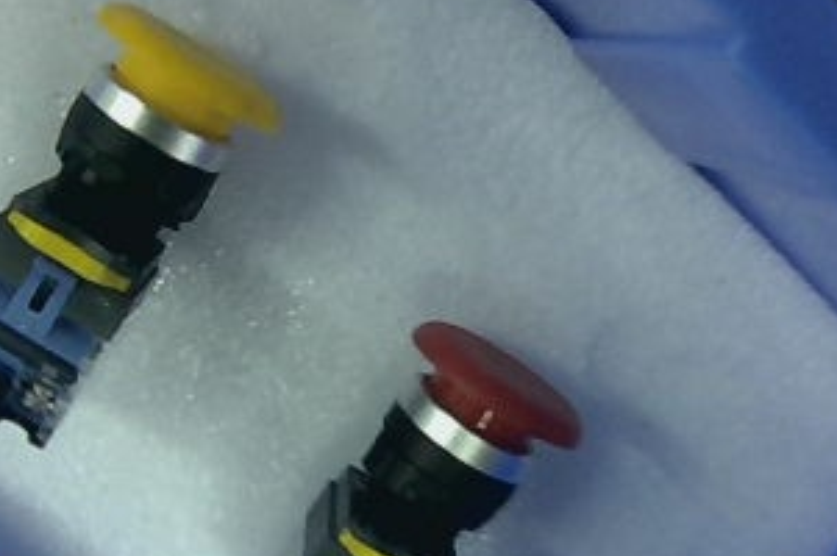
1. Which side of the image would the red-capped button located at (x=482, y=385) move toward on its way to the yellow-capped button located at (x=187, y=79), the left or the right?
Left
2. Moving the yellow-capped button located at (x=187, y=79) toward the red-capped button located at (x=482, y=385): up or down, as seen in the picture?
Down
